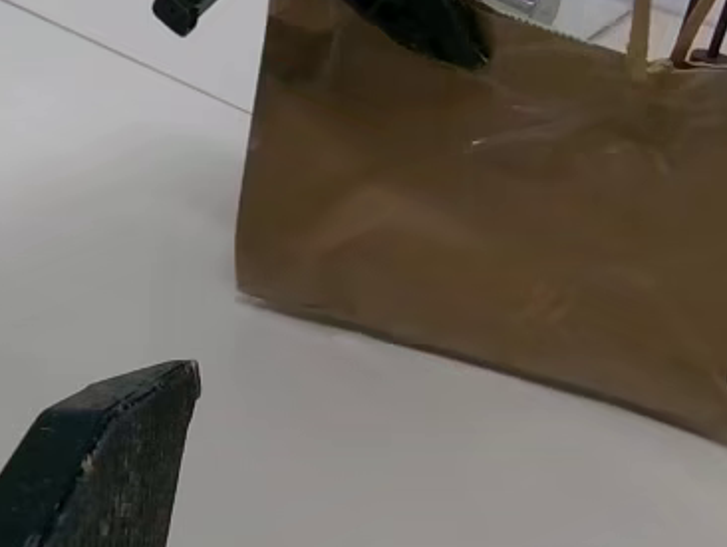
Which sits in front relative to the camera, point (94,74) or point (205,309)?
point (205,309)
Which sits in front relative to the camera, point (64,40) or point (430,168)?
point (430,168)
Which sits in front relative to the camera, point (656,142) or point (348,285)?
point (656,142)
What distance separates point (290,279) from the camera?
0.305m
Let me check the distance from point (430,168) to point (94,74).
0.272m
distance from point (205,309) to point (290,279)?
0.037m
